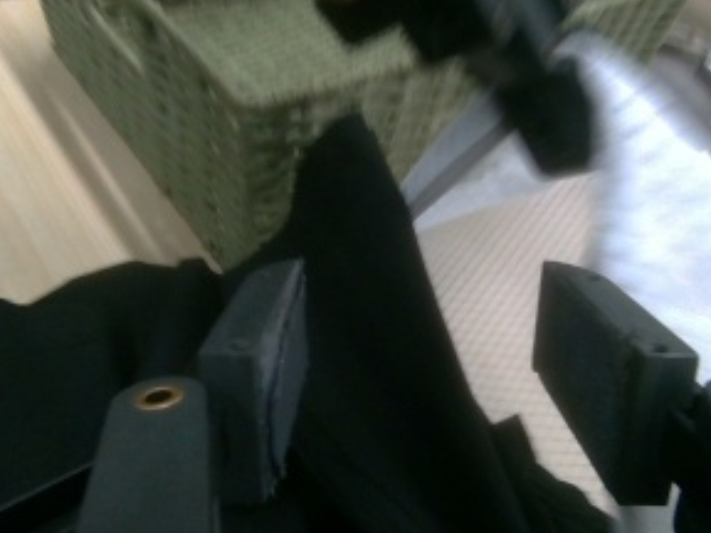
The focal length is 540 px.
[request] Could you estimate how far the point at (615,225) is from the camera in millimetres?
[reply] 372
[request] Could you estimate how far the point at (467,346) is from the camera in millimetres?
[reply] 293
[request] Could you estimate how far the point at (216,72) is from the camera in millimetres?
[reply] 209
[request] Could you estimate how far the point at (183,408) is from the camera in millimetres?
[reply] 66
[request] Could you estimate how far the point at (109,129) is from the camera in millimetres?
[reply] 347
[request] Could you estimate how far the point at (499,53) is from the camera in millimetres?
[reply] 150
[request] Check: the point at (406,82) nearer than 100 millimeters to camera? Yes or no?
[reply] no
